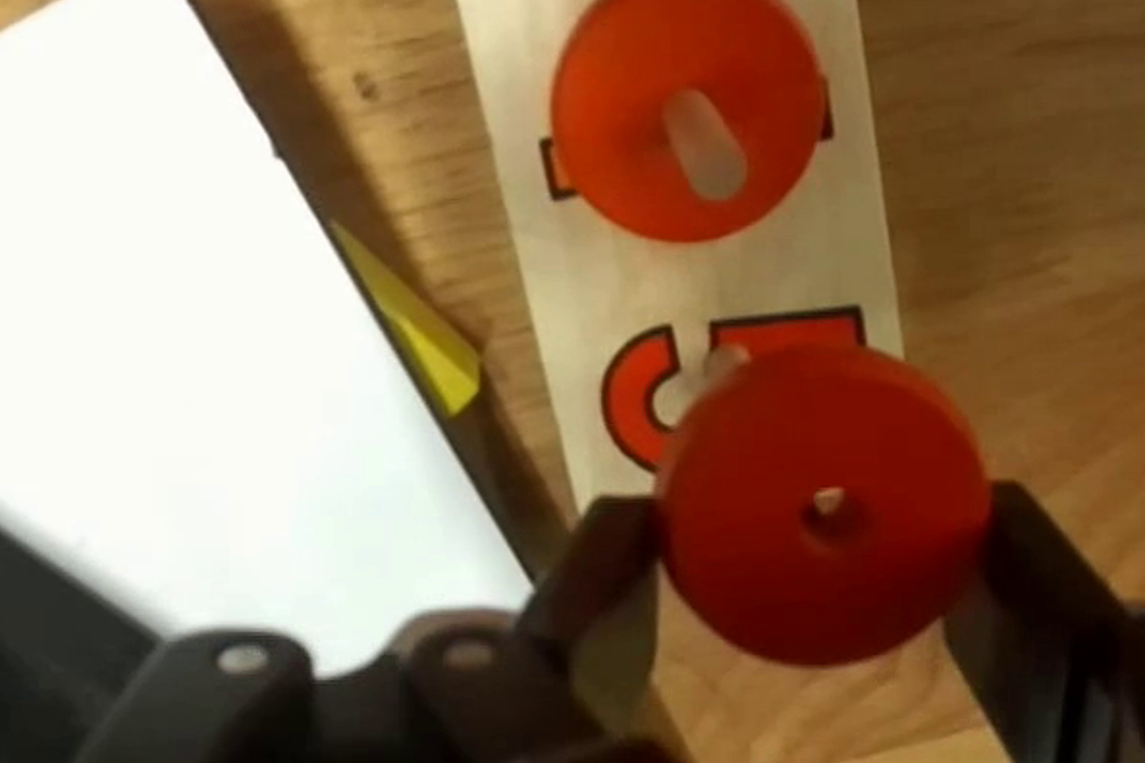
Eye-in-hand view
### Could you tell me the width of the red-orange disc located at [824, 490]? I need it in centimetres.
3.5 cm

